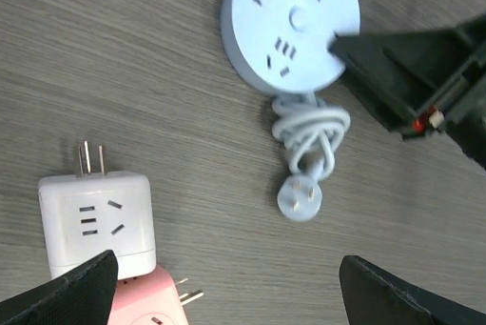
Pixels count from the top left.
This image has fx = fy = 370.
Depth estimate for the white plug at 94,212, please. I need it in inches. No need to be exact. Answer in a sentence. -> The depth of the white plug at 94,212 is 8 in.
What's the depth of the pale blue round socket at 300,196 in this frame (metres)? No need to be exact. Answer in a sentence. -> The pale blue round socket at 300,196 has a depth from the camera of 0.30 m.
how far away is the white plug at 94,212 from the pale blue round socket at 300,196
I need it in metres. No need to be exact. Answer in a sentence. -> The straight-line distance between the pale blue round socket at 300,196 and the white plug at 94,212 is 0.17 m.
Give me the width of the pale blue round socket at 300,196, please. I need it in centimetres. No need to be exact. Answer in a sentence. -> Measured across, the pale blue round socket at 300,196 comes to 4 cm.
